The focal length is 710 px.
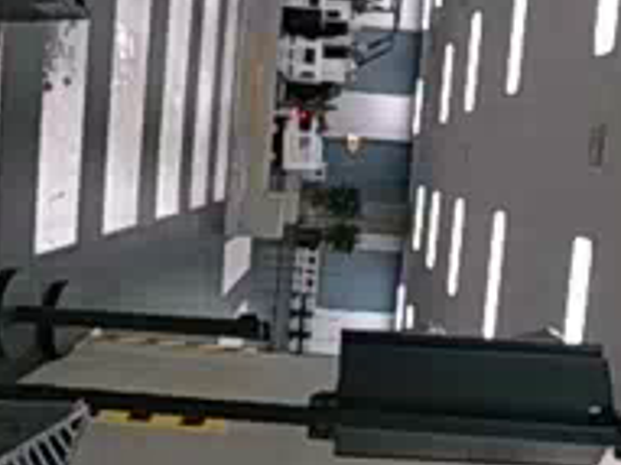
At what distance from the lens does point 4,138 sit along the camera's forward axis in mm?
2391

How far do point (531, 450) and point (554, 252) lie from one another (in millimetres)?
3452

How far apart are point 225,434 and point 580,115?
345.0 cm

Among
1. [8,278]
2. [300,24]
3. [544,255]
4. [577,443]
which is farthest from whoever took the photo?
[300,24]

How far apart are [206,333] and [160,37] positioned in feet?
7.082

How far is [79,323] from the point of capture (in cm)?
259.6

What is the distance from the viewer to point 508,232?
6408 mm

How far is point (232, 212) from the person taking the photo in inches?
283.79

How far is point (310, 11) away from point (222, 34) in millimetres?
3868

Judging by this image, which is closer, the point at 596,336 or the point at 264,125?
the point at 596,336

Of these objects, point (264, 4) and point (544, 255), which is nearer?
point (544, 255)

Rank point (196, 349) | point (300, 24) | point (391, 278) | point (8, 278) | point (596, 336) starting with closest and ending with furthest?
point (8, 278) < point (196, 349) < point (596, 336) < point (300, 24) < point (391, 278)

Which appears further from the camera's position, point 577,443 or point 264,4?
point 264,4

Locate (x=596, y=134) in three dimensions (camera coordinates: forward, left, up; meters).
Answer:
(4.435, -1.847, 0.631)

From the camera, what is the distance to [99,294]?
11.369 ft

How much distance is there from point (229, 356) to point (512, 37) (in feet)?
16.046

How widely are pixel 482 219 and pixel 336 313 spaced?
596.7 cm

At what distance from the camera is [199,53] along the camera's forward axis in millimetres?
5084

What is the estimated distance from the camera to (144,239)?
416.2 centimetres

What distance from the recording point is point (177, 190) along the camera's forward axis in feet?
15.865

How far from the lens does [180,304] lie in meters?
5.246

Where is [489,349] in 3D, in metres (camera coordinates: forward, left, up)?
(1.844, -0.472, -0.308)

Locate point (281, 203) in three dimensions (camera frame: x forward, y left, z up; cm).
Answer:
(768.7, 30.9, 32.3)
